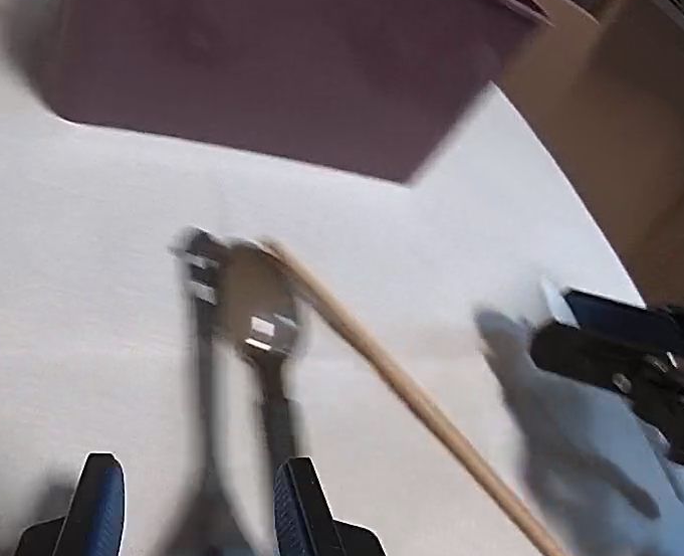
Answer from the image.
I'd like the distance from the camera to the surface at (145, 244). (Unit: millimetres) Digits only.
194
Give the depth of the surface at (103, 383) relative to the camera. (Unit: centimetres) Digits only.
15.5
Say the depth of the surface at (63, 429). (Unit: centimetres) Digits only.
14.0
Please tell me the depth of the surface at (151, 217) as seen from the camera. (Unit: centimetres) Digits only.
20.3
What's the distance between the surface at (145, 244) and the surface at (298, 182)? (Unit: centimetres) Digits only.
8.6
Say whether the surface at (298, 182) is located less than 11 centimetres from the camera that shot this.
no
